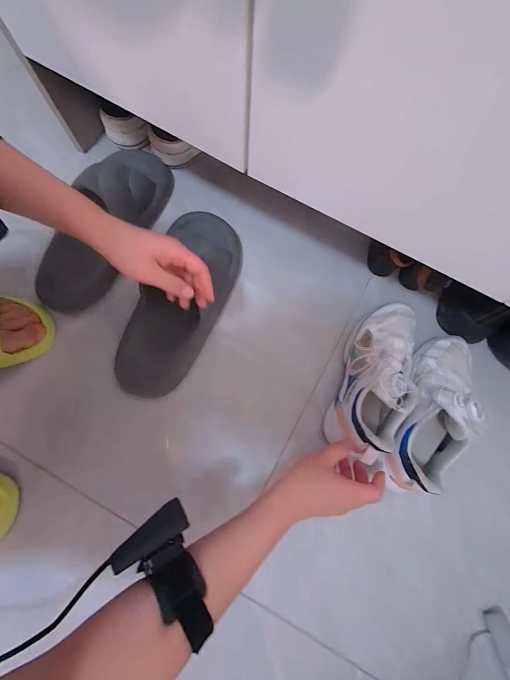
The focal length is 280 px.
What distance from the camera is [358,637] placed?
1.194 feet

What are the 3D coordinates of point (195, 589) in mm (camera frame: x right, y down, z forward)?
(-47, 200, 225)

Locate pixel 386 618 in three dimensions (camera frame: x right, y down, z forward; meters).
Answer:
(0.173, 0.367, 0.370)

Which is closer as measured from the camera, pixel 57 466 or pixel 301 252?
pixel 57 466

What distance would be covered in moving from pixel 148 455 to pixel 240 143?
0.429m

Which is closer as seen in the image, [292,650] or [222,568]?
[222,568]

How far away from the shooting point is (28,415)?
1.362ft

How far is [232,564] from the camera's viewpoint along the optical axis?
0.838ft

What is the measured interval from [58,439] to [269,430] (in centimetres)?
31.1

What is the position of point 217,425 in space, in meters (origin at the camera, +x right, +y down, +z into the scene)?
(-0.059, 0.135, 0.444)

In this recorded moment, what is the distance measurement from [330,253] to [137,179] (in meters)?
0.348

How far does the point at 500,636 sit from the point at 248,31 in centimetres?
72.8

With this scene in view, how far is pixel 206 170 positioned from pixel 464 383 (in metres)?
0.536

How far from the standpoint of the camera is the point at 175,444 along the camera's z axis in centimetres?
42.7

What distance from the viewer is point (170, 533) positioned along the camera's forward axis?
0.263m

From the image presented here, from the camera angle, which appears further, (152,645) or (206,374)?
(206,374)

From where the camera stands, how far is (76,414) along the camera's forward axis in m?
0.420

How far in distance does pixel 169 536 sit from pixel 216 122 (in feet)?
1.405

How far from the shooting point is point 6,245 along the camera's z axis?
1.533 feet

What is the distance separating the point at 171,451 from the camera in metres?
0.423

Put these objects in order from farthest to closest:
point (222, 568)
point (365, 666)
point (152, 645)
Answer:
point (365, 666)
point (222, 568)
point (152, 645)

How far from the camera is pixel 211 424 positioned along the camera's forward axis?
0.445 meters

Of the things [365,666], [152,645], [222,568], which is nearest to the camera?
[152,645]
